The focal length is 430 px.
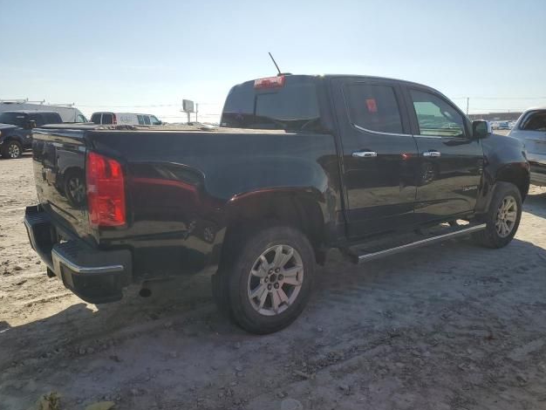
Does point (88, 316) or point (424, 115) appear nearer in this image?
point (88, 316)

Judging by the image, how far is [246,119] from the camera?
14.4ft

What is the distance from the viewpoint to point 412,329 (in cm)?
329

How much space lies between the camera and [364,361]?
286 cm

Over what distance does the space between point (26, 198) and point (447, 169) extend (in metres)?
7.38

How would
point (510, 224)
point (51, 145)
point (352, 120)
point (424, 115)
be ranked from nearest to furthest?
point (51, 145) < point (352, 120) < point (424, 115) < point (510, 224)

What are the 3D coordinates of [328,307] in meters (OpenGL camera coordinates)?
(0.47, -0.88, -3.70)

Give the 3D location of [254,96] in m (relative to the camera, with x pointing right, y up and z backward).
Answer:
(-0.19, 1.09, -4.33)

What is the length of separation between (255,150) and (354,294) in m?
1.79

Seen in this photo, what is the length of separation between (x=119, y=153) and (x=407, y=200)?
2.69 metres

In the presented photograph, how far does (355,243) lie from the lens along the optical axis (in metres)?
3.77

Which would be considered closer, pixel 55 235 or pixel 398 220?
pixel 55 235

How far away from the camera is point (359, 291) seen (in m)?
4.02

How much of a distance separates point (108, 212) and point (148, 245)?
31 centimetres

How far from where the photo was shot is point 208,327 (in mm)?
3318

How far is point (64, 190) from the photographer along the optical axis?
2880 mm

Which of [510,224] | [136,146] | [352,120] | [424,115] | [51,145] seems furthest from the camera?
[510,224]

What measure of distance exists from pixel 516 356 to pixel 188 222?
93.4 inches

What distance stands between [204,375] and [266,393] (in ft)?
1.41

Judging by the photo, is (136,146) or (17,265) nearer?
(136,146)

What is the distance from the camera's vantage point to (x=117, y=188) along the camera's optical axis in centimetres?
245

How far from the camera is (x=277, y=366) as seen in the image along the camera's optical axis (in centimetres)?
280

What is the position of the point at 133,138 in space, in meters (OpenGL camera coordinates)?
(-0.80, 0.38, -2.50)
